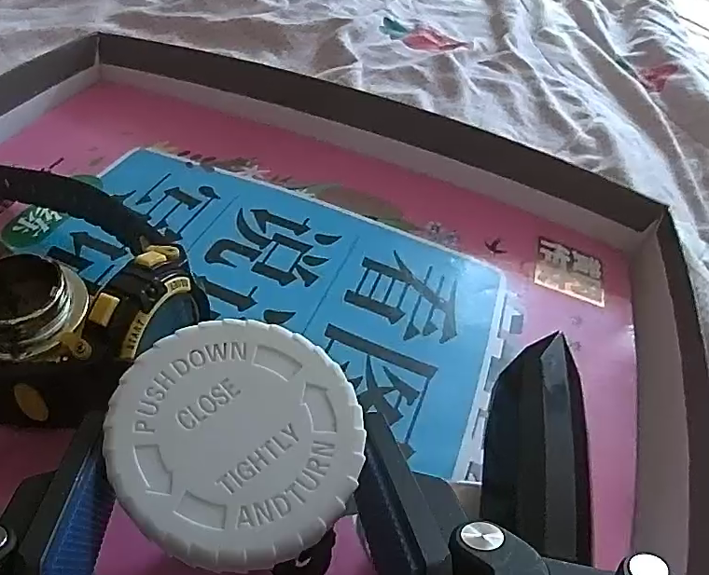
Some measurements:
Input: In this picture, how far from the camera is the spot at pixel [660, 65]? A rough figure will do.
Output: About 48cm.
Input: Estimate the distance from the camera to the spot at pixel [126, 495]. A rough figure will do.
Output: It's about 9cm away.
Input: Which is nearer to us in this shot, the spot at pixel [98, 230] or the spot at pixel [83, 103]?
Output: Closer: the spot at pixel [98, 230]
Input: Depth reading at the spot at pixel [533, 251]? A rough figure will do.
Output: Roughly 23cm from the viewpoint.
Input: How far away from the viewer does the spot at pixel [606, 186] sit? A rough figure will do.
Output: Looks like 24cm.
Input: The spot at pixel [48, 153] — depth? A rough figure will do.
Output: About 22cm from the camera.
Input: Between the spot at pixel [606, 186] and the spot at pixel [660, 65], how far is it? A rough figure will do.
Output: Roughly 35cm in a straight line.
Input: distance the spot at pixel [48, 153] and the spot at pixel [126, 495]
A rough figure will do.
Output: About 19cm apart.
